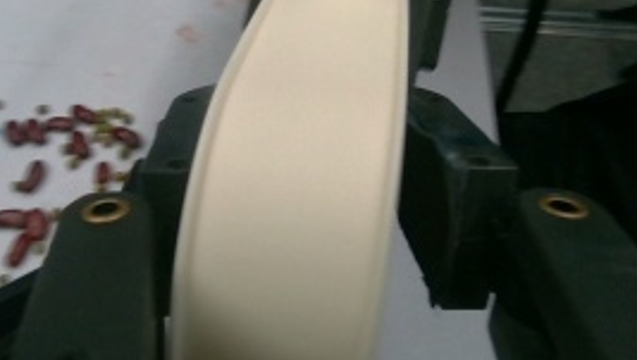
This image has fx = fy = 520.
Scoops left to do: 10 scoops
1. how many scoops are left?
There are 10 scoops left.
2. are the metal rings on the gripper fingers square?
No, they're round
3. Which object lies further away from the lens, point (554, 75) or the point at (299, 234)?
Point (554, 75).
4. camera to point (330, 146) distance pls
It's 7.9 centimeters away.
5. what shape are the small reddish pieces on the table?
Small elongated ovals, like beans
6. Distance from camera to point (51, 3): does it exceed 60 centimeters?
nope
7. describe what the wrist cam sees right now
A dark two-fingered gripper has a long, smooth cream-colored object between its jaws. On the left, small dark red and greenish bean-like pieces are scattered over a white surface. The right side shows a dark cable and some black material near the floor.
